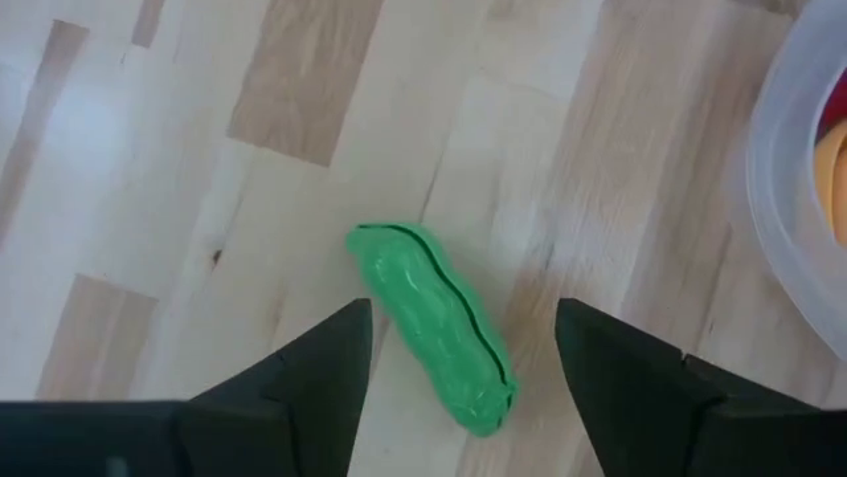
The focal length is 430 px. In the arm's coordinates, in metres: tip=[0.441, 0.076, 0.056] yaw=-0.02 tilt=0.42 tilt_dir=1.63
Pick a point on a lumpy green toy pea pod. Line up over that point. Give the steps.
Lumpy green toy pea pod: pixel (430, 325)
Spot straight below the gripper: (459, 301)
Error right in the picture ≈ -0.011 m
Error up in the picture ≈ -0.008 m
Picture right, in the arm's axes = (cos(yaw), sin(yaw)) = (cos(-0.02), sin(-0.02)) = (1.000, -0.020)
Picture up, in the arm's axes = (-sin(yaw), cos(yaw)) = (0.020, 1.000)
Move = error right · picture right + error up · picture up = -0.011 · (1.000, -0.020) + (-0.008) · (0.020, 1.000) = (-0.011, -0.008) m
Target = tip + move = (0.441, 0.076) + (-0.011, -0.008) = (0.430, 0.068) m
Distance to move = √((-0.011)² + (-0.008)²) = 0.014 m
Lined up before moving (within 0.02 m)? 0.014 < 0.02, so yes
